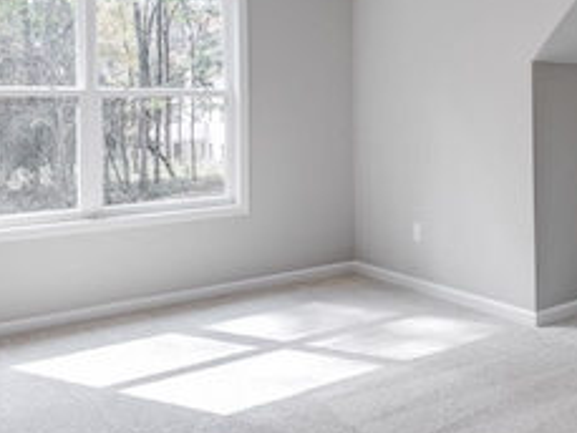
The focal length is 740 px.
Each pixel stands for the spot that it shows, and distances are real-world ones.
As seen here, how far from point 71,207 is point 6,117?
63 centimetres

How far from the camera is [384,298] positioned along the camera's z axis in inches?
185

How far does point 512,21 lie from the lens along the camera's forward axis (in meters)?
3.85

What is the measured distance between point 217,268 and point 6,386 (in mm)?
1544

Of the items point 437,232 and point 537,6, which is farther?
point 437,232

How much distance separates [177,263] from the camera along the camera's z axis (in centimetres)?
482

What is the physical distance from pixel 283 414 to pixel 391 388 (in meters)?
0.49

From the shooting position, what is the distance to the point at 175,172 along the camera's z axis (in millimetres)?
4864

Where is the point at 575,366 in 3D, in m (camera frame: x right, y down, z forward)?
(1.34, 0.70, 3.38)

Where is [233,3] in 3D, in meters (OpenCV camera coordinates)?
(-0.35, -1.39, 4.79)

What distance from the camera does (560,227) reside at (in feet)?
13.2

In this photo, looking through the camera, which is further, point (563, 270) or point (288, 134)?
point (288, 134)

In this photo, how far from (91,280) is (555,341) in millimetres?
2606

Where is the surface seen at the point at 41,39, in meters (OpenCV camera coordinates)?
(-1.35, -1.02, 4.37)

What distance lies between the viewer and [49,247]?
4450 millimetres

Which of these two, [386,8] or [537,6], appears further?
[386,8]

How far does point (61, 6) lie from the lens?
4390mm

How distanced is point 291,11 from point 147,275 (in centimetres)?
191

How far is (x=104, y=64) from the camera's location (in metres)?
4.54

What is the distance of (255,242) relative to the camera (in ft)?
16.6

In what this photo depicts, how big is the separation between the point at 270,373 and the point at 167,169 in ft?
5.73
